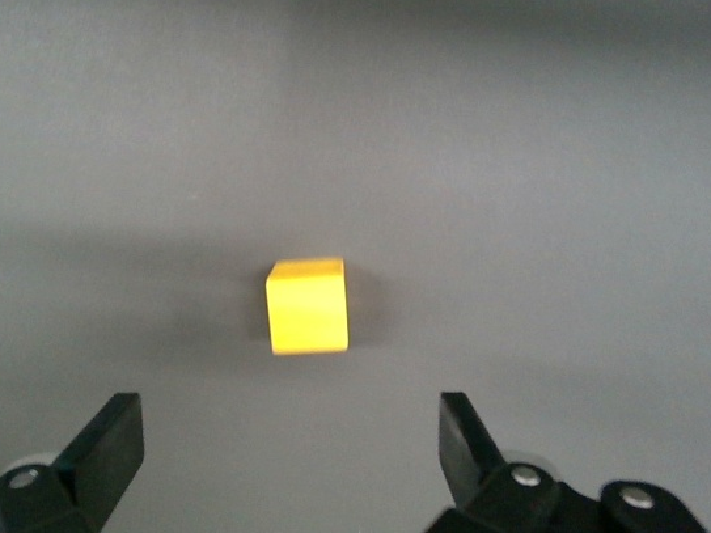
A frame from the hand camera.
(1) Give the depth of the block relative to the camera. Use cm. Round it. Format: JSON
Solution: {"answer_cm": 32}
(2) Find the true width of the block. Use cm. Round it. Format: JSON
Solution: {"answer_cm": 5}
